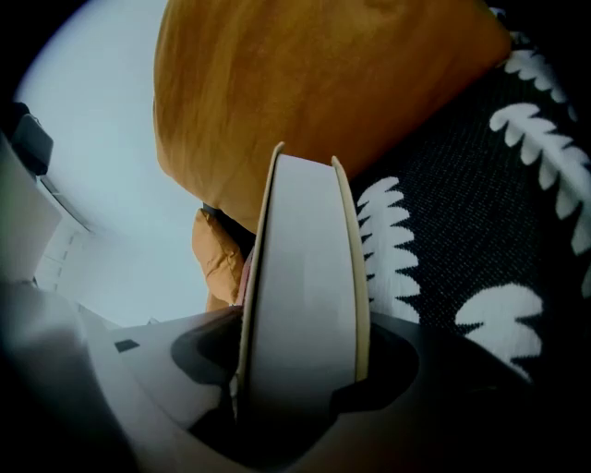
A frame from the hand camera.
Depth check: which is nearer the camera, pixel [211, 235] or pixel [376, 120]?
Pixel [376, 120]
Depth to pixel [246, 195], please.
176 millimetres
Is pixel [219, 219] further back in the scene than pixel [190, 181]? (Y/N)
Y
